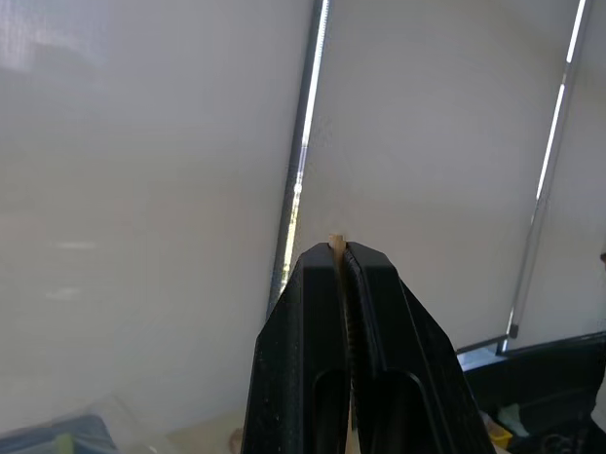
**What distance separates the spot at [25, 30] from the camera (cm)? Say it as you would aloud.**
Fifty-five centimetres.

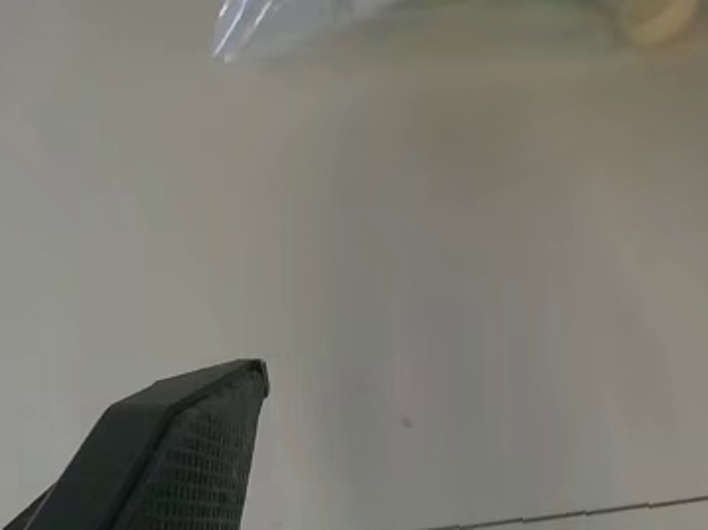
**What distance separates the spot at [334, 201] from the camera (cm)? Say it as you would aloud.**
Twenty-nine centimetres.

